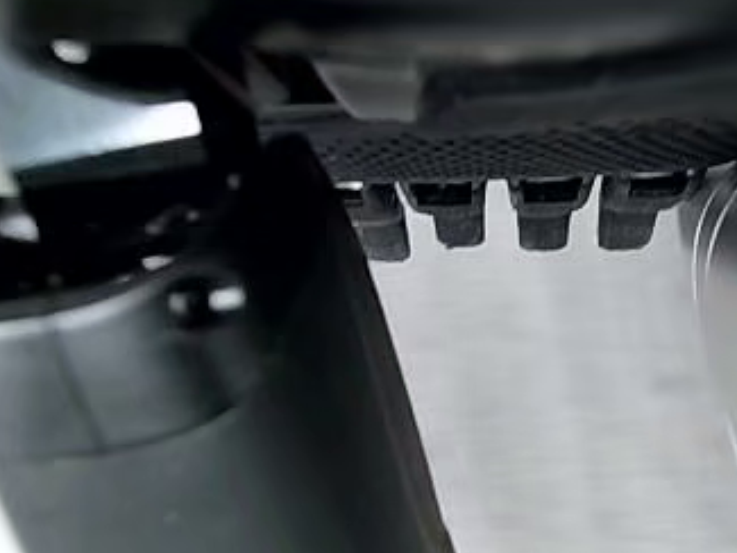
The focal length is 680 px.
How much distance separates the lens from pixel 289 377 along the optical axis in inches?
1.99

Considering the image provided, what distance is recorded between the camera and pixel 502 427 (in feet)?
2.191

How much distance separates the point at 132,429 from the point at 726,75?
51 millimetres

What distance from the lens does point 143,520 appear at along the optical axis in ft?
0.163

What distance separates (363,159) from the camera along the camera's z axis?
0.257ft

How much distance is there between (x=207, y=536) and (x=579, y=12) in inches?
1.78

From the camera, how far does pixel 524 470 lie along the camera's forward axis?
0.668 m

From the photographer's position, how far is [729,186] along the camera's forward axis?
141 millimetres

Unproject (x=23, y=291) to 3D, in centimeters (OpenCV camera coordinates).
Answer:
(-2.4, 0.1, 5.4)

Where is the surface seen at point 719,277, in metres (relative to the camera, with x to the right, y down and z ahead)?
(0.077, -0.001, 0.142)

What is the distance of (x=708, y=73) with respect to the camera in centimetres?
5.2

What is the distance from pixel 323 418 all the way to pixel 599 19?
0.115 feet

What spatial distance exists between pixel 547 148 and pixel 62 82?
5.1cm

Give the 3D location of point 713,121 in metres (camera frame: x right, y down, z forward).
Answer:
(0.032, -0.015, 0.062)

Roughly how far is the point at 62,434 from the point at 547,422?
2.082ft

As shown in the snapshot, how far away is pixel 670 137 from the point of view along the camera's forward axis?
0.250 feet

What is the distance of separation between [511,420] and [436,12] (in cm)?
64.5

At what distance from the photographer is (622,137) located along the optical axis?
79mm
